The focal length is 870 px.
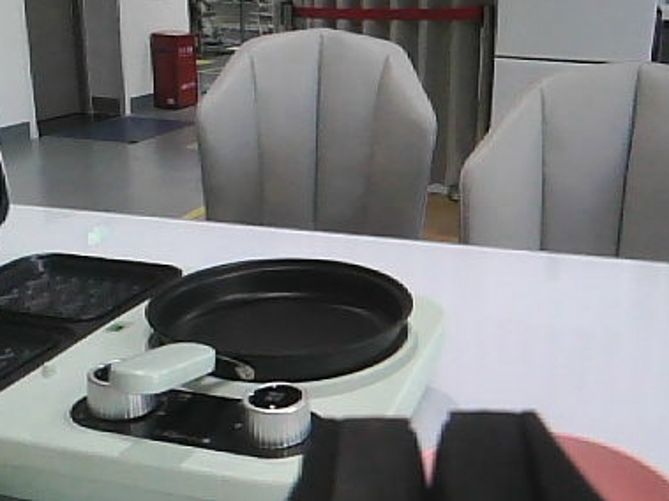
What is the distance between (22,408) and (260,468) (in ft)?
0.46

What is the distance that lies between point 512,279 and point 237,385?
0.41 meters

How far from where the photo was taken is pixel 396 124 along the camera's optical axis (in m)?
1.76

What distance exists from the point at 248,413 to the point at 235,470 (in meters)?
0.03

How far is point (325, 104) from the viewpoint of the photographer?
1851 millimetres

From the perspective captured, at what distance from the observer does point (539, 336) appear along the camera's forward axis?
69.4 cm

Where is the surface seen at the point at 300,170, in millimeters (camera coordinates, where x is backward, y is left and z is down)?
(-1867, 71, -172)

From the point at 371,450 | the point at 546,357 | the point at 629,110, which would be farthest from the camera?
the point at 629,110

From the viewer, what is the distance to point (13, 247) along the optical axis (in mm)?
923

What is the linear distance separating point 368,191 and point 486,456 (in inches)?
68.46

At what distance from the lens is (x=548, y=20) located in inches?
123.32

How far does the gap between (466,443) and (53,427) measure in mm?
378

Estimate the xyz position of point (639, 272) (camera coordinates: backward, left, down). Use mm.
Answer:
(-847, -305, 22)

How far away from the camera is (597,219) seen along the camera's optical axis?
132.2 cm

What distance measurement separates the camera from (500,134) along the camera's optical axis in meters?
1.30

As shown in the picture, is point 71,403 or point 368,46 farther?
point 368,46

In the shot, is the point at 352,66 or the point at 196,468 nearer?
the point at 196,468

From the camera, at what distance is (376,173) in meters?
1.80

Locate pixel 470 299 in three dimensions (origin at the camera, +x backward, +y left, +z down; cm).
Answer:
(-77.3, -12.2, 4.4)

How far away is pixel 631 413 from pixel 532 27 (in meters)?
2.81

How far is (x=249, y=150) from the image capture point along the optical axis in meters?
1.82

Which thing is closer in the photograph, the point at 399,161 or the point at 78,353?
the point at 78,353

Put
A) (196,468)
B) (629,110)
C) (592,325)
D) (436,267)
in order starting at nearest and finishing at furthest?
(196,468), (592,325), (436,267), (629,110)
